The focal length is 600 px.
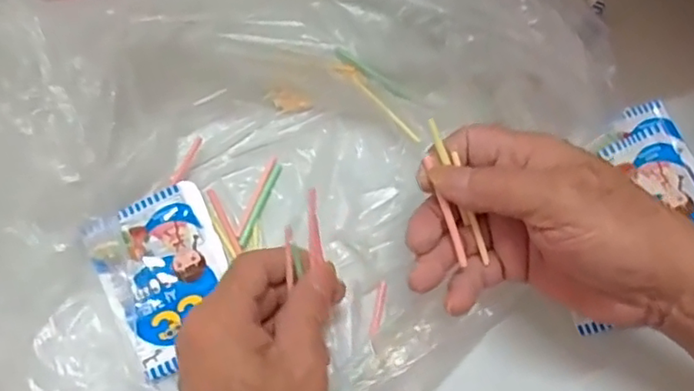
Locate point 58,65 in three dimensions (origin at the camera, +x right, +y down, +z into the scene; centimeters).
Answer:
(-16.1, -7.2, 33.5)

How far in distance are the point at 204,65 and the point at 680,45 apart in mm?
364

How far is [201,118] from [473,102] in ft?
0.605

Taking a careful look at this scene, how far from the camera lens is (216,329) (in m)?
0.274

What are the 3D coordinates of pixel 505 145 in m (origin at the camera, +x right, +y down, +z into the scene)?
(0.081, -0.025, 0.306)

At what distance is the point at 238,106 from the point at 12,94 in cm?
13.3

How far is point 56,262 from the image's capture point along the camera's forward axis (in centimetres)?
35.3

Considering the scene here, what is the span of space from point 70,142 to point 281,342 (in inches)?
6.45

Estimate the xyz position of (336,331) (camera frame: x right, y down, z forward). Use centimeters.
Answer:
(-0.6, 8.2, 36.1)

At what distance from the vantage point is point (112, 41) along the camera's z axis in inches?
14.54

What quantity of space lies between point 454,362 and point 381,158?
0.446 feet

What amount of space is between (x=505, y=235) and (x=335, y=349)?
12.1 centimetres

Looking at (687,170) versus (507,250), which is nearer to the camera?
(507,250)

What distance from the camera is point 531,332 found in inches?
14.13

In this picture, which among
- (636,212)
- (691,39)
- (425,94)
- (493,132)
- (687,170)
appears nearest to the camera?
(636,212)

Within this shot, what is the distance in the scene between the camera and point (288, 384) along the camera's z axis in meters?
0.268

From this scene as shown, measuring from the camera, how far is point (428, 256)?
12.01 inches

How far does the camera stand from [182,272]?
0.368 meters

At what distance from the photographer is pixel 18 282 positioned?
0.337m

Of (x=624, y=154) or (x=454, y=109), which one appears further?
(x=454, y=109)

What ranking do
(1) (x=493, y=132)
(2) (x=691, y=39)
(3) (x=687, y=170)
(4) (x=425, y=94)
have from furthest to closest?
(2) (x=691, y=39), (4) (x=425, y=94), (3) (x=687, y=170), (1) (x=493, y=132)

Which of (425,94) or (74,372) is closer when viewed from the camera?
(74,372)

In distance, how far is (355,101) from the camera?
400mm
